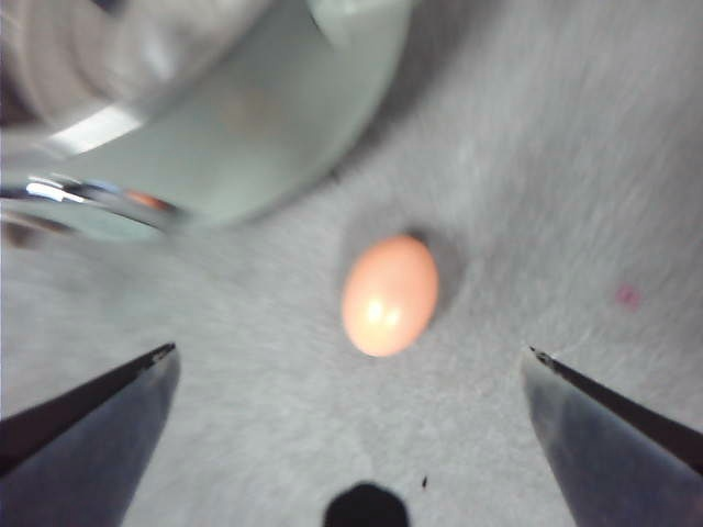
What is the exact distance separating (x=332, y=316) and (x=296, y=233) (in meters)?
0.05

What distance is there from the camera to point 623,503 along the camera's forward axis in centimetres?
9.4

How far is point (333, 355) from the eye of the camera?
0.873 feet

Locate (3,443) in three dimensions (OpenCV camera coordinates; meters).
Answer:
(-0.056, 0.028, 0.077)

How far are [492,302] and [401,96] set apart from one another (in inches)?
4.81

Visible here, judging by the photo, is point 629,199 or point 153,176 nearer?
point 153,176

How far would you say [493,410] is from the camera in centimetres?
24.5

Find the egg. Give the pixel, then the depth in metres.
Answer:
(390,294), 0.227 metres

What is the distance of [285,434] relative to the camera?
267mm

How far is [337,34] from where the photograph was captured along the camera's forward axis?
0.17m

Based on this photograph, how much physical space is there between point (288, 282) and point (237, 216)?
0.05m

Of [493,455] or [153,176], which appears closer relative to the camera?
[153,176]

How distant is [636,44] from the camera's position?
249 millimetres

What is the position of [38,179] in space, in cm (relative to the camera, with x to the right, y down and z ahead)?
(-11.1, -2.9, 17.2)

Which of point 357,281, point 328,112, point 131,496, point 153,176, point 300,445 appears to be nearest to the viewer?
point 131,496

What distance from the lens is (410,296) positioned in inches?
8.94

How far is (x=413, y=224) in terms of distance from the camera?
0.26 m

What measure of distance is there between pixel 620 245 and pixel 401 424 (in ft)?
0.46
